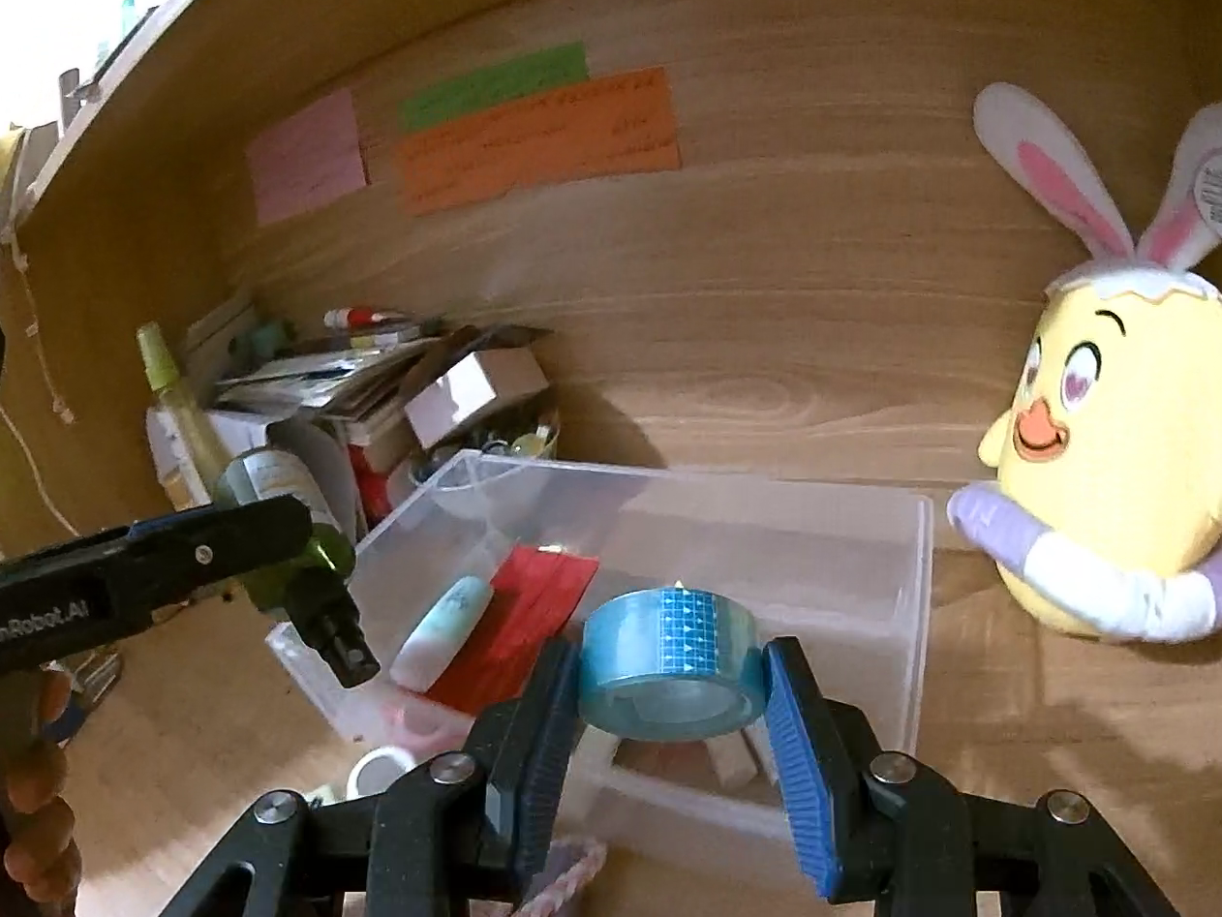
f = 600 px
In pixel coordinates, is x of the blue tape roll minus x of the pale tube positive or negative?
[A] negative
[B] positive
B
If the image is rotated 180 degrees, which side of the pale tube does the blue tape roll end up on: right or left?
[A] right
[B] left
B
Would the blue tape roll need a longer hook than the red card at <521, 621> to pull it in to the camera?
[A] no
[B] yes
A
